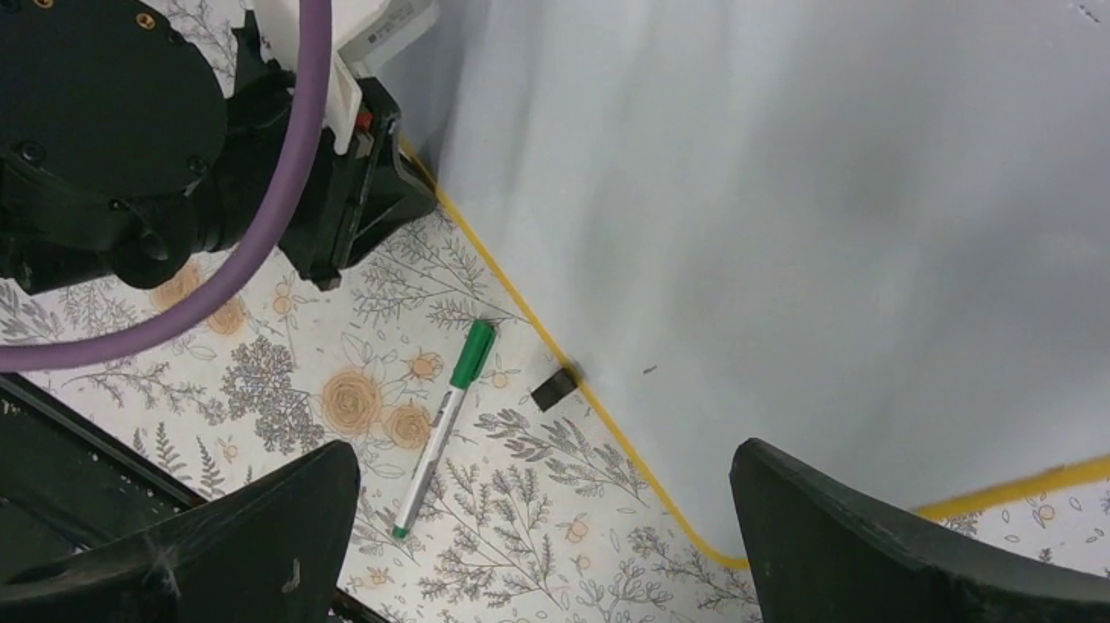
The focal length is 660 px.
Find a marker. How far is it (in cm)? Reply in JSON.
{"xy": [481, 338], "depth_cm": 38.9}
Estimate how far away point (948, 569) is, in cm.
7.5
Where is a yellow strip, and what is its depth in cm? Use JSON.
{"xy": [1054, 479], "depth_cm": 33.2}
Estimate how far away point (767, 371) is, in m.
0.359
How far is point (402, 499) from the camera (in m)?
0.409
